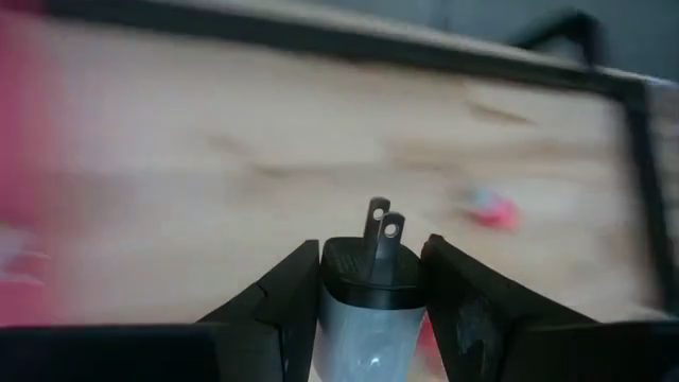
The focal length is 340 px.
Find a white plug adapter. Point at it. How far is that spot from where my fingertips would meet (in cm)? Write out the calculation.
Where the fingertips would meet: pixel (373, 254), depth ≈ 11.0 cm
White plug adapter: pixel (365, 325), depth ≈ 8.6 cm
Ahead = object depth - fingertip depth = 8.6 - 11.0 = -2.4 cm
Right of the fingertips ≈ -0.4 cm
Down from the fingertips ≈ 1.4 cm
Total distance = √(ahead² + right² + down²) = √((-2.4)² + (-0.4)² + 1.4²) = 2.8 cm
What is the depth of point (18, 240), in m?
0.191
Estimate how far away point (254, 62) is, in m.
0.264
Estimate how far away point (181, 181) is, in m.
0.232
